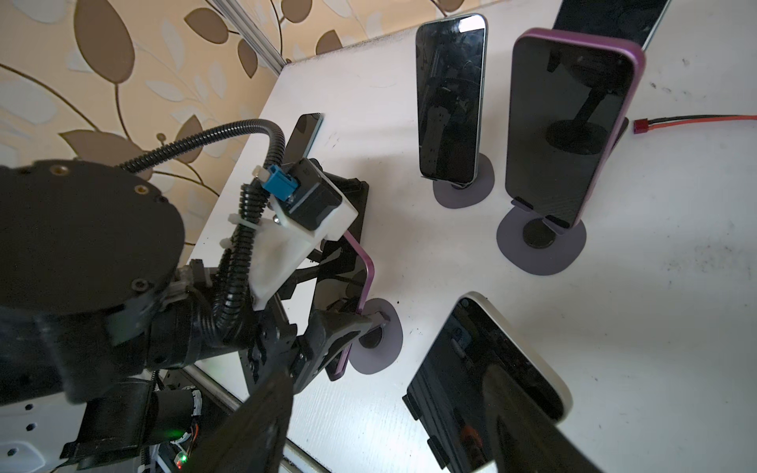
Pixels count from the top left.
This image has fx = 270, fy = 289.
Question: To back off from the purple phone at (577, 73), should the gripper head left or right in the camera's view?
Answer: left

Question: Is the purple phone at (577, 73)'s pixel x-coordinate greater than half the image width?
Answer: yes

